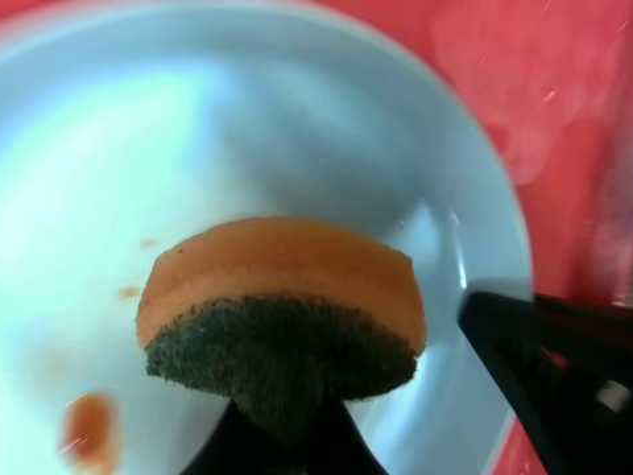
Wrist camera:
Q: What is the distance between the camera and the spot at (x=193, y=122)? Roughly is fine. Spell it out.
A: ten centimetres
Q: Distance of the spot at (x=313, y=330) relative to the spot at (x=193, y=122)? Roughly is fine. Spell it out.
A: six centimetres
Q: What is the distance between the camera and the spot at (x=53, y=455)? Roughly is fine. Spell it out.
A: ten centimetres
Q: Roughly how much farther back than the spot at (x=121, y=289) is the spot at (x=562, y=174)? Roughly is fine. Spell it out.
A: seven centimetres
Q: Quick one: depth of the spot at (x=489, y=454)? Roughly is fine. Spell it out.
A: sixteen centimetres
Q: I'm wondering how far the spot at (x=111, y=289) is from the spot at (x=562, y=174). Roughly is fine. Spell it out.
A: sixteen centimetres
